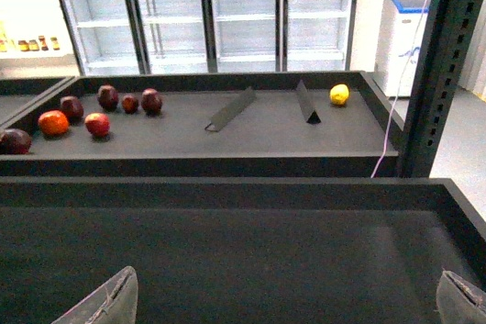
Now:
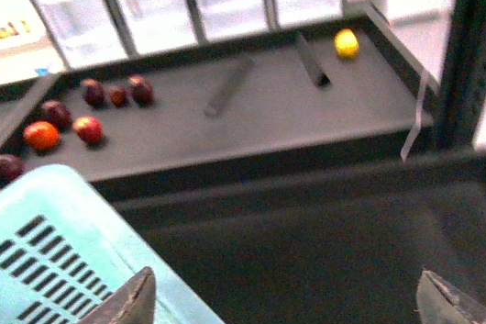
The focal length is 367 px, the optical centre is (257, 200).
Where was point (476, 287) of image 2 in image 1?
[415, 286]
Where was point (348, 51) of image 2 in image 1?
[340, 98]
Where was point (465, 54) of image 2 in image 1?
[426, 96]
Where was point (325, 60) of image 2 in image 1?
[319, 104]
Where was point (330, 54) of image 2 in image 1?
[324, 101]
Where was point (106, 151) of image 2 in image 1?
[110, 144]
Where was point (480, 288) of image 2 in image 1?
[417, 287]
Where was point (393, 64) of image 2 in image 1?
[376, 114]
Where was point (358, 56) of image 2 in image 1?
[348, 105]
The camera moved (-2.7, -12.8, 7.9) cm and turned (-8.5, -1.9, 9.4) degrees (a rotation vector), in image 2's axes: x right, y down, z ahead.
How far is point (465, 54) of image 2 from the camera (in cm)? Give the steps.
Match in image 1: (426, 96)
Lens distortion: small
With the camera's turn undone = (426, 96) rotated by (8.5, 1.9, -9.4) degrees = (426, 2)
Parallax in y = 2 - 54 = -52 px
Pixels from centre = 2 - 200 = -198 px
Depth = (focal length × move down - pixels from centre × move ahead) / parallax = (367 × (-12.8) - (-198) × 7.9) / (-52) = (-4697.6 - (-1564.2)) / (-52) = -3133.4 / (-52) = 60.3 cm
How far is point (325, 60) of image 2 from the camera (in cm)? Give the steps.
Match in image 1: (319, 104)
Lens distortion: small
With the camera's turn undone = (319, 104) rotated by (8.5, 1.9, -9.4) degrees = (313, 32)
Parallax in y = 32 - 60 = -28 px
Pixels from centre = 32 - 200 = -168 px
Depth = (focal length × move down - pixels from centre × move ahead) / parallax = (367 × (-12.8) - (-168) × 7.9) / (-28) = (-4697.6 - (-1327.2)) / (-28) = -3370.4 / (-28) = 120.4 cm
